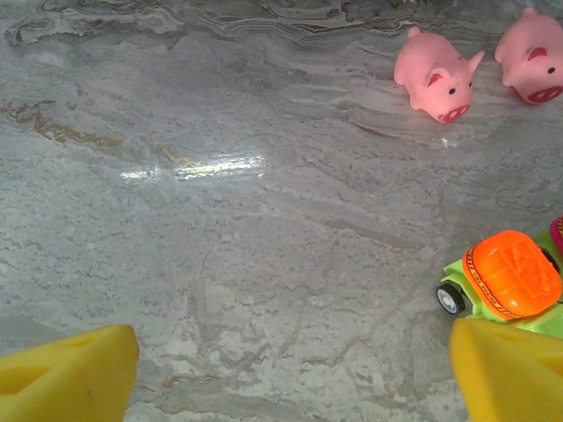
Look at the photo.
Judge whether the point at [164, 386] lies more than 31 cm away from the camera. nope
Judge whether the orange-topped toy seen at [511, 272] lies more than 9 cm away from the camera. yep
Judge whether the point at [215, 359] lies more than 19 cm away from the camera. nope
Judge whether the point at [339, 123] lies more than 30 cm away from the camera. nope
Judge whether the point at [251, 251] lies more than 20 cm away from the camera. nope
